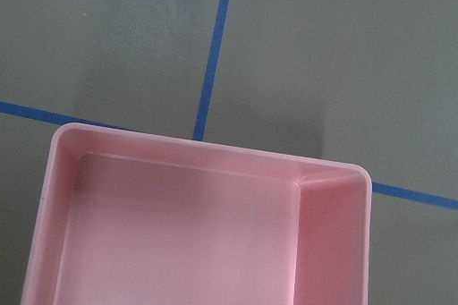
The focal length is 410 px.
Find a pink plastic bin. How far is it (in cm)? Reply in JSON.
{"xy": [170, 235], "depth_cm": 39.0}
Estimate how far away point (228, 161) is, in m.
0.356
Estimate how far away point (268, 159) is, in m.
0.325
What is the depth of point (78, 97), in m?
0.402
